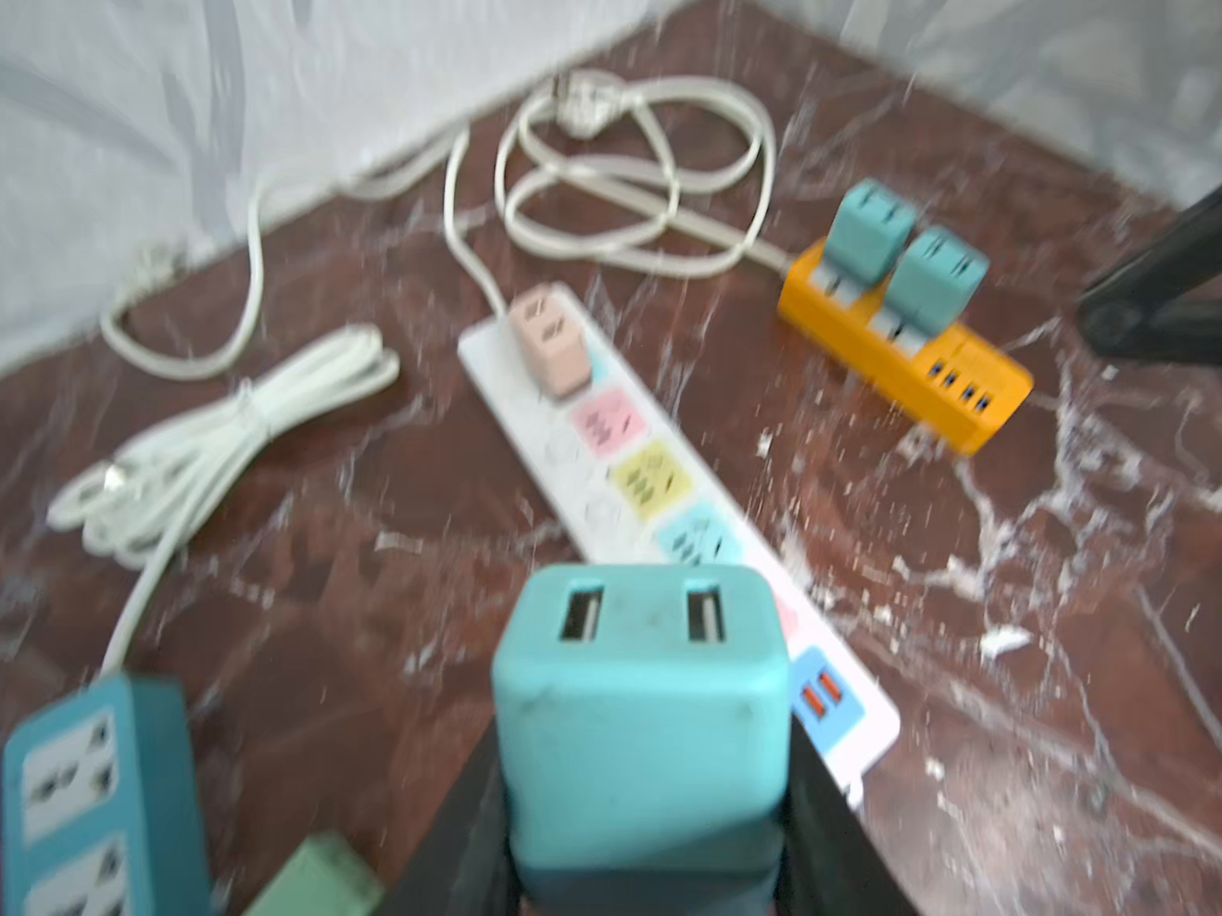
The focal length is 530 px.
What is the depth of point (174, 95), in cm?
36.8
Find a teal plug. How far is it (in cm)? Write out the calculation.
Location: (873, 222)
Opposite edges: (836, 214), (900, 252)
Size in the image = sqrt((900 - 836)**2 + (252 - 214)**2) = 74 px
Actual size ~ 4.4 cm
Distance = focal length * actual size / size in the image = 530 * 4.4 / 74 = 31.5 cm
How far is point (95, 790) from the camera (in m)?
0.221
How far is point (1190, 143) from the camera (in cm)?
44.8
